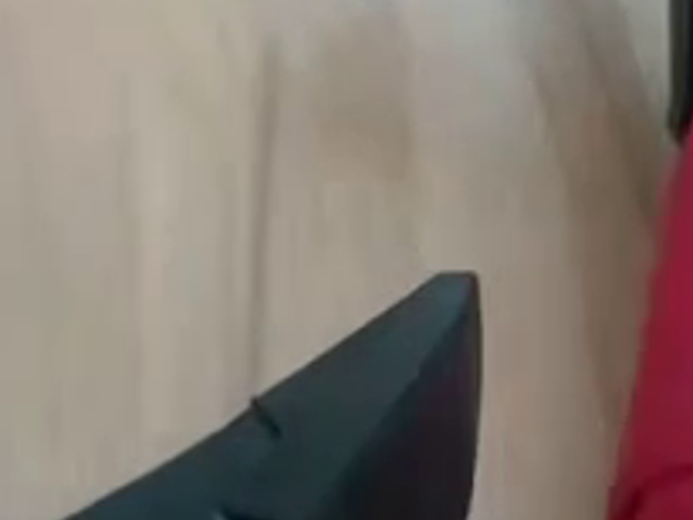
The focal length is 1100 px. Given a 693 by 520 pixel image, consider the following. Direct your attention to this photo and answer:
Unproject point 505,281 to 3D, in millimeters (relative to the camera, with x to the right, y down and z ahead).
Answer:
(26, 4, 179)

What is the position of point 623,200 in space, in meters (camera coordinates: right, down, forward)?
(0.049, -0.010, 0.192)

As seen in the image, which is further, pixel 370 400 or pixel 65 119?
pixel 65 119

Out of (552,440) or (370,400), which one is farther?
(552,440)

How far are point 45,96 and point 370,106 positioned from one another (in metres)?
0.05

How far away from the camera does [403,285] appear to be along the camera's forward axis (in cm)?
17.7

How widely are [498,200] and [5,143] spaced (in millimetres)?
79

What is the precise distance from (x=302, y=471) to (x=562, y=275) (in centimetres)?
11.9

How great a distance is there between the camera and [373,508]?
0.07m

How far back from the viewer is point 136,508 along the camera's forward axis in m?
0.07

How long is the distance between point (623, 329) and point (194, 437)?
67mm

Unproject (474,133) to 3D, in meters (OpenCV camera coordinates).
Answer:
(0.023, -0.023, 0.197)

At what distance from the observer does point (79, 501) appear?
0.15 m

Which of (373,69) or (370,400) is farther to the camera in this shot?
(373,69)

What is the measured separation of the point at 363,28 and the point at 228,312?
0.07 metres

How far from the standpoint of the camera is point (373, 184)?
0.19 metres

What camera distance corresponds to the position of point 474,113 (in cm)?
19.9

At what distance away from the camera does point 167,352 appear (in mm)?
167

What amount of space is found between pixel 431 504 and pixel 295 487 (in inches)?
0.87

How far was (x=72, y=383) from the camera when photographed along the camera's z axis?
0.16m

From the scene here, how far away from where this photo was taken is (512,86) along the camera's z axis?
8.05 inches
